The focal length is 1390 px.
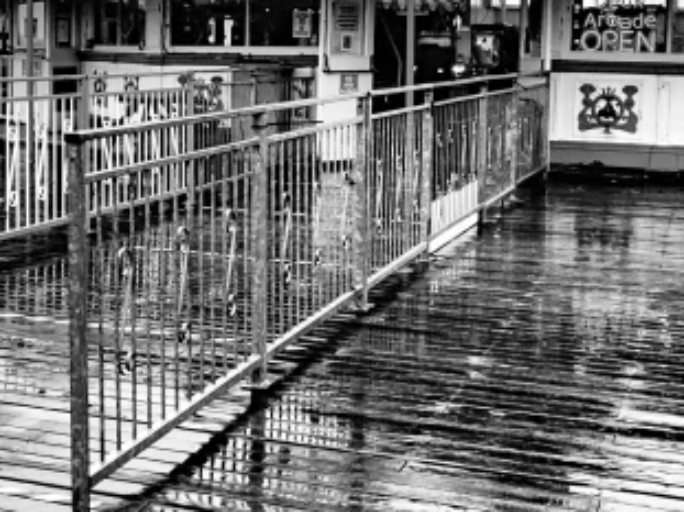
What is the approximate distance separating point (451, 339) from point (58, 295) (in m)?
2.56

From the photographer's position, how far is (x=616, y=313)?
8.85 meters

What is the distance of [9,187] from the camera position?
1065 cm

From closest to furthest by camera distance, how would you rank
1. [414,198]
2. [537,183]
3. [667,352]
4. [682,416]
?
[682,416], [667,352], [414,198], [537,183]

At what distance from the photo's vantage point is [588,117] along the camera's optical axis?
17773 millimetres

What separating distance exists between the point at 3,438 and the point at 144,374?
1134mm

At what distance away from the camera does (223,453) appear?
18.5 ft

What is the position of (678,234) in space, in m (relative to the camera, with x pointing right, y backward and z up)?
(2.94, -12.55, 0.20)

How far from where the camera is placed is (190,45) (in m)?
19.8

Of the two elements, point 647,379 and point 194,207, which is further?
point 647,379

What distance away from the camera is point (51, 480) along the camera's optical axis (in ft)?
17.1

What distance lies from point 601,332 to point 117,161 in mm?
5518

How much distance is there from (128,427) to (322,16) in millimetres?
13389

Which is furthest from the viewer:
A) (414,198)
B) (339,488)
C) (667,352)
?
(414,198)

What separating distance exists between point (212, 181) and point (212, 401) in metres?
1.01

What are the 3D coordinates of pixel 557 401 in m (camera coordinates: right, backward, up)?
(1.01, -6.70, -0.68)

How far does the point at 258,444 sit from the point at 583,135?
41.7 feet

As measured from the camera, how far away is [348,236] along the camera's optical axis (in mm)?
8682

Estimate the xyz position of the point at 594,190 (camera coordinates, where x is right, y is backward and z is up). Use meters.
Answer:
(2.82, -15.91, 0.75)

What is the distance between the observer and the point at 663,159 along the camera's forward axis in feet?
57.4

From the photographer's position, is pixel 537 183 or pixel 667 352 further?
pixel 537 183

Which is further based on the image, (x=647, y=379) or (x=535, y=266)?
(x=535, y=266)

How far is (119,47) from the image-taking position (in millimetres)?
20694
